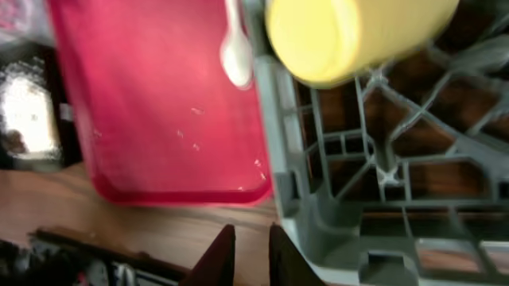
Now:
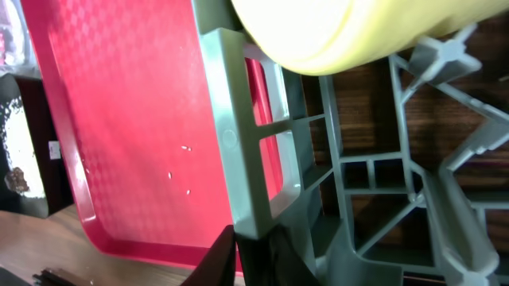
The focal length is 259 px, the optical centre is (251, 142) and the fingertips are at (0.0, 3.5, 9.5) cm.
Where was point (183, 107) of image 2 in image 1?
[196, 78]
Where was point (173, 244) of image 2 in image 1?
[178, 191]
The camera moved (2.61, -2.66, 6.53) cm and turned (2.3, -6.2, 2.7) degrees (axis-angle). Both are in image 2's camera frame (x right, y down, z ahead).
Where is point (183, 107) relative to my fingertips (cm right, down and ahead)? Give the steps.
Same point in image 1: (196, 78)
Lens distortion: small
Without the rotation = (196, 78) rotated by (-2.3, 6.2, -2.7) degrees = (222, 92)
Shift in x = 222 - 183 = 39 px
Pixels from centre = 222 - 251 = -29 px
Depth = (focal length * move right - pixels from centre * move ahead) / shift = (259 * 2.61 - (-29) * 6.53) / 39 = (675.99 - (-189.37)) / 39 = 865.36 / 39 = 22.2 cm
Right of the camera = (x - centre x) * depth / focal length = (183 - 251) * 22.2 / 259 = -5.8 cm
Down from the camera = (y - centre y) * depth / focal length = (107 - 142) * 22.2 / 259 = -3.0 cm
Offset = (right, down, depth) - fingertips = (-5.8, -3.0, 22.2) - (0.0, 3.5, 9.5) = (-5.8, -6.5, 12.7) cm
Would closing now pinch that exact spot? no
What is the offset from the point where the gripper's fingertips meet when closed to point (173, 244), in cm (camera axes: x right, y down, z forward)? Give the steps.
Same point in image 1: (178, 191)
Lens distortion: small
Without the rotation = (178, 191) rotated by (-2.3, 6.2, -2.7) degrees = (210, 203)
Shift in y = 203 - 244 = -41 px
Pixels from centre = 203 - 142 = 61 px
Depth = (focal length * move down - pixels from centre * move ahead) / shift = (259 * (-2.66) - 61 * 6.53) / (-41) = (-688.94 - 398.33) / (-41) = -1087.27 / (-41) = 26.5 cm
Right of the camera = (x - centre x) * depth / focal length = (173 - 251) * 26.5 / 259 = -8.0 cm
Down from the camera = (y - centre y) * depth / focal length = (244 - 142) * 26.5 / 259 = 10.4 cm
Offset = (right, down, depth) - fingertips = (-8.0, 10.4, 26.5) - (0.0, 3.5, 9.5) = (-8.0, 6.9, 17.0) cm
Would closing now pinch that exact spot? no
